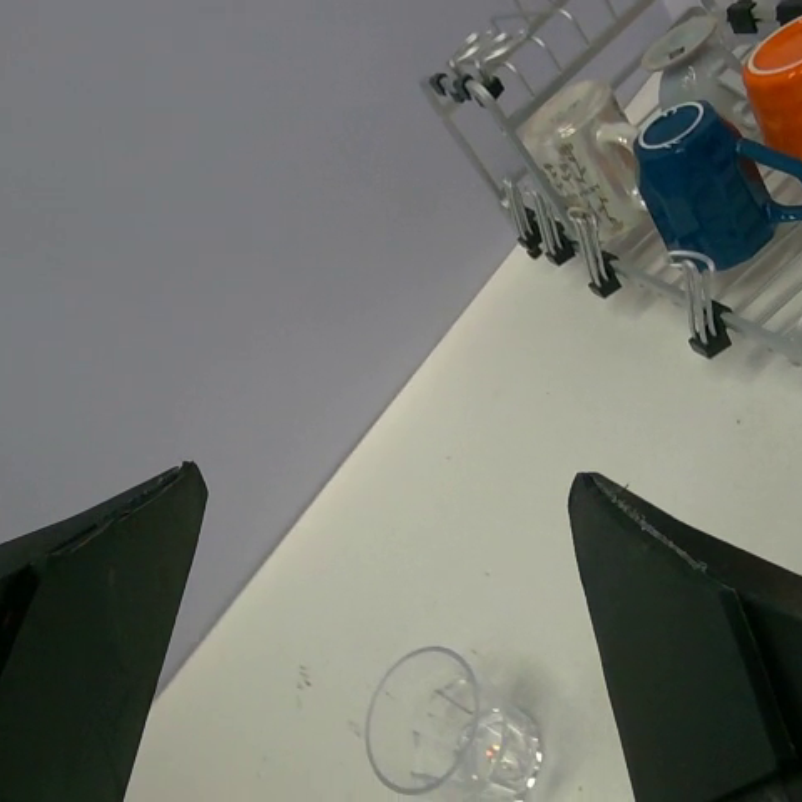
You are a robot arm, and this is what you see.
### am i left of the blue mug
(Y/N)
Y

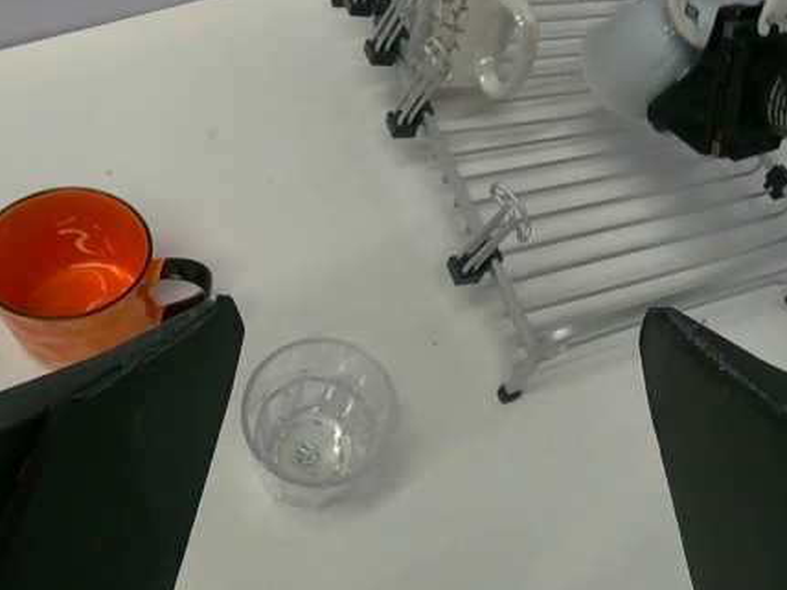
### am i left of the orange mug located at (67, 265)
(Y/N)
N

